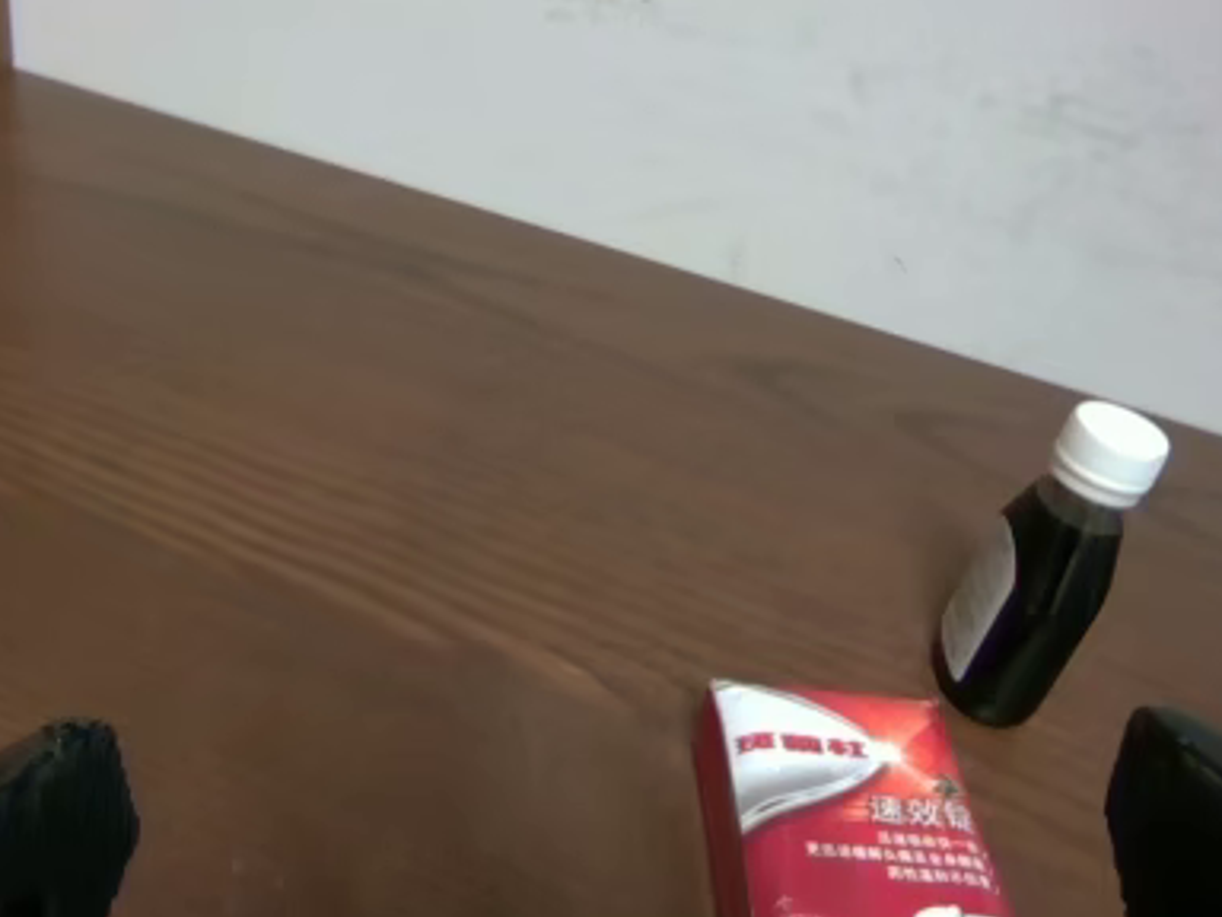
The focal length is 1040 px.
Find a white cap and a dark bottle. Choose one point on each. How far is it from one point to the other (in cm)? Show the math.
White cap: pixel (1109, 447), depth ≈ 30.8 cm
Dark bottle: pixel (1039, 577), depth ≈ 32.8 cm
Gap in the image plane ≈ 4.4 cm
Depth gap = 32.8 - 30.8 = 2.0 cm
Straight-line distance = √(gap in the image plane² + depth gap²) = √(4.4² + 2.0²) = 4.8 cm
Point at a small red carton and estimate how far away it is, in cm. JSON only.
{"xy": [854, 870], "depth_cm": 24.8}
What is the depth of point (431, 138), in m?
0.624
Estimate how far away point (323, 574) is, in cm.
34.9
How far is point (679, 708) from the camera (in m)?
0.331
